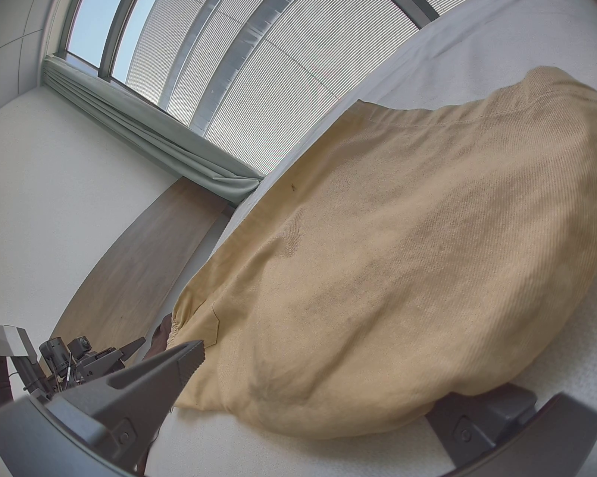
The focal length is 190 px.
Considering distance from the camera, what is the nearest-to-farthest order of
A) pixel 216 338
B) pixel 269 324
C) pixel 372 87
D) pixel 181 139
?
pixel 269 324 < pixel 216 338 < pixel 372 87 < pixel 181 139

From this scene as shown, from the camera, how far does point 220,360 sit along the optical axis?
0.481ft

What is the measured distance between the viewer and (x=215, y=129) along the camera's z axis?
3.542 feet

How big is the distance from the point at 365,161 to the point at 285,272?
12.3 cm

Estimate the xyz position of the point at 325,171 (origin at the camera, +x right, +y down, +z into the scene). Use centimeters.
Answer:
(3.0, -7.6, 21.3)

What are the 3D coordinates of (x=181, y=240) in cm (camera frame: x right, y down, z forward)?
(-67.4, 0.6, 100.5)

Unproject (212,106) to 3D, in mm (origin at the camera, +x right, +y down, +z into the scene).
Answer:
(-528, -828, 1011)

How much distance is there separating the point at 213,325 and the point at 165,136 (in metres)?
1.312

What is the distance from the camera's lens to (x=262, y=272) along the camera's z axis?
17.7cm

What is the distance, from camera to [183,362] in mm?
66

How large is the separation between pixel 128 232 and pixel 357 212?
3.863 feet

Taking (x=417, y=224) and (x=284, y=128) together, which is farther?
(x=284, y=128)

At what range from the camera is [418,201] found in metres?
0.079

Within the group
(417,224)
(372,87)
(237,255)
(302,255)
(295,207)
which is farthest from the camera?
(372,87)

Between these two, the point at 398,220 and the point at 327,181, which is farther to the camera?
the point at 327,181

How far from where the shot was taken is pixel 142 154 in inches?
42.84

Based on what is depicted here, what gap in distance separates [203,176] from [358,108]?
3.897 ft

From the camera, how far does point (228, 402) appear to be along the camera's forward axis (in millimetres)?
99

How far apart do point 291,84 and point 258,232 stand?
3.406 ft

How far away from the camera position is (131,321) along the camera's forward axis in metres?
0.642

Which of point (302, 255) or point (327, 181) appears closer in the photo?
point (302, 255)

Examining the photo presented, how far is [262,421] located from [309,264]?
0.096 meters

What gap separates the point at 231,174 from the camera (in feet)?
3.835
